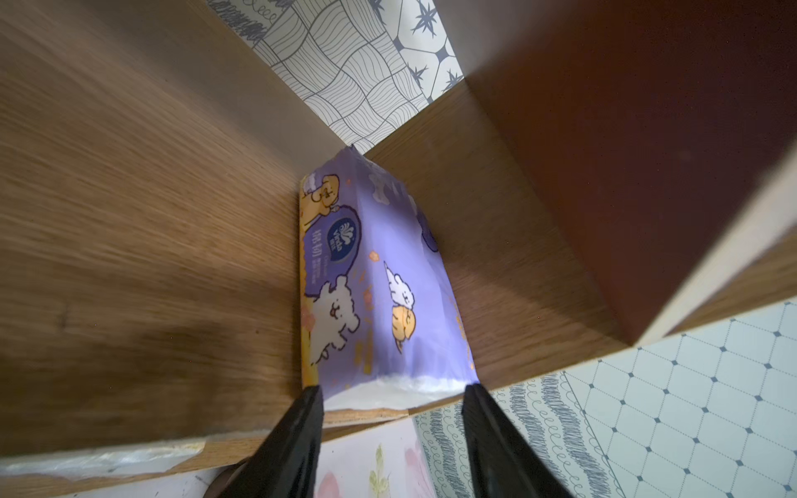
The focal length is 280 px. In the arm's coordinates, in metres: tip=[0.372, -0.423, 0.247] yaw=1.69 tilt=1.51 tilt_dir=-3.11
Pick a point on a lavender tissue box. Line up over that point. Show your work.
Lavender tissue box: at (379, 280)
Going straight down, the gripper lands at: (394, 400)
Error right in the image ≈ -0.014 m
Error up in the image ≈ 0.044 m
Image right, in the arm's axes = (cos(yaw), sin(yaw)) = (cos(1.69), sin(1.69)) = (-0.119, 0.993)
Image up, in the arm's axes = (-sin(yaw), cos(yaw)) = (-0.993, -0.119)
Move = error right × image right + error up × image up = -0.014 × (-0.119, 0.993) + 0.044 × (-0.993, -0.119) = (-0.042, -0.019) m
Target = tip + move = (0.372, -0.423) + (-0.042, -0.019) = (0.330, -0.442) m
Distance to move = √((-0.042)² + (-0.019)²) = 0.046 m
Lined up already (within 0.02 m)? 0.046 ≥ 0.02, so no
